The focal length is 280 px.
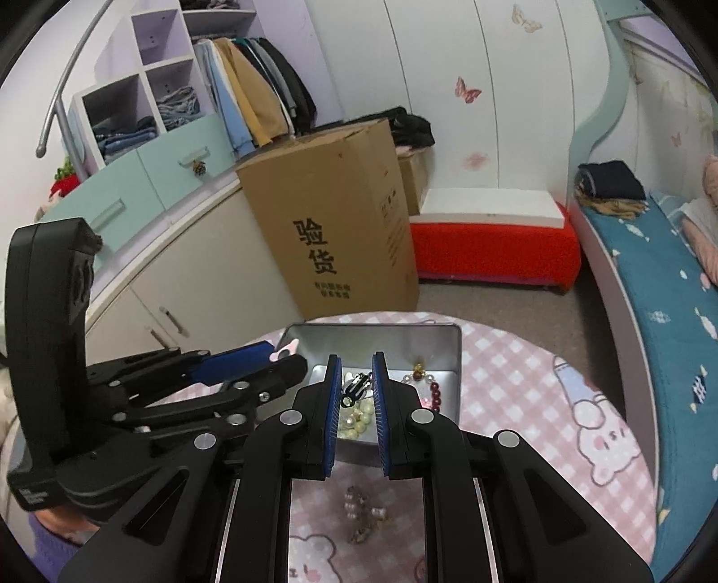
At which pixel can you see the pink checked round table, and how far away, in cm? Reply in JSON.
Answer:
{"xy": [515, 381], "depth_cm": 20.8}

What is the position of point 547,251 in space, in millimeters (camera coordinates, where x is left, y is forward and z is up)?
(-816, 952, 199)

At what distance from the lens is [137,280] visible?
0.57m

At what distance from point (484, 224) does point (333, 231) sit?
64.0 cm

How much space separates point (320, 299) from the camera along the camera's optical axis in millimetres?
1112

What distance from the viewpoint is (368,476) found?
186 mm

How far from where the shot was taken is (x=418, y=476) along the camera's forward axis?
6.7cm

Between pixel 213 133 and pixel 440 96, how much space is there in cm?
99.0

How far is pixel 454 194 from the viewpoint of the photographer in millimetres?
1229

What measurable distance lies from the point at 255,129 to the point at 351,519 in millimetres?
1100

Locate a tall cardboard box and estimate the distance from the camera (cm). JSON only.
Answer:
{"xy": [332, 224], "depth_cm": 82.5}

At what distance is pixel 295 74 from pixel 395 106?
0.51 meters

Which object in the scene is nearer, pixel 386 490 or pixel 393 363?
pixel 386 490

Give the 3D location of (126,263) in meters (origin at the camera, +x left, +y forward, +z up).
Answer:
(0.678, 0.616, 0.103)

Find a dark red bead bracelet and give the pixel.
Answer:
(435, 393)

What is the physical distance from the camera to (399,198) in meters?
0.94

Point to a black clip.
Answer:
(356,385)

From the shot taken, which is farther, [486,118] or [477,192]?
[477,192]

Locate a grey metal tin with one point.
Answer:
[453, 354]

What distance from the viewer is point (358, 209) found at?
2.488 ft

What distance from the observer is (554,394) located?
0.18m

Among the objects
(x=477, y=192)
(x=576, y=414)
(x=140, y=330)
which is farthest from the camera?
(x=477, y=192)
